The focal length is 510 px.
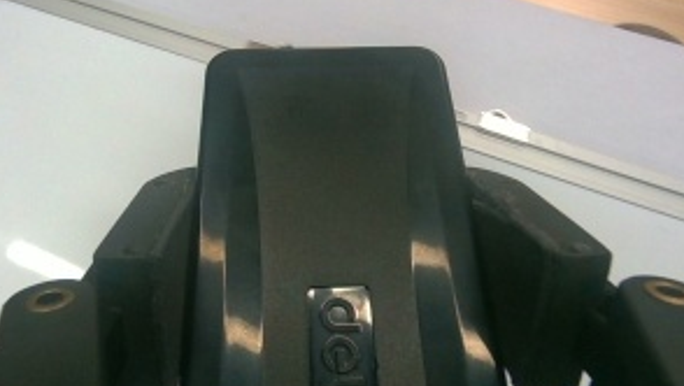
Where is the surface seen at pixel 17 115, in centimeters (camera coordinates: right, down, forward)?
(-12.7, -3.1, 18.7)

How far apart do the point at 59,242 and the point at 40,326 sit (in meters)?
0.120

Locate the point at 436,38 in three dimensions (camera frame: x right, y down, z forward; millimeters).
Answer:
(44, -74, 251)

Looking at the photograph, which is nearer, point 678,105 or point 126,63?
point 126,63

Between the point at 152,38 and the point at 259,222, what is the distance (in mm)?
165

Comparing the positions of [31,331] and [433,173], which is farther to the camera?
[433,173]

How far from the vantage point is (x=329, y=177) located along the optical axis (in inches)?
3.35

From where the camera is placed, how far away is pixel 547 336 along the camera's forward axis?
0.246 feet

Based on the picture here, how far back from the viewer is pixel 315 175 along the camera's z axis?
3.35 inches

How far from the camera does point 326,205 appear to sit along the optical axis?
83 mm

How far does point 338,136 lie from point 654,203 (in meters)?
0.169

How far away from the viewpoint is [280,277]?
2.99 inches

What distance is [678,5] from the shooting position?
30.8cm

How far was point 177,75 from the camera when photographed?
0.206 metres

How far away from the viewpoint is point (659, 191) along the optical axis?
21.0 cm

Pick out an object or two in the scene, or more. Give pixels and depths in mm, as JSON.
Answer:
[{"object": "black whiteboard eraser", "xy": [324, 270], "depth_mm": 77}]
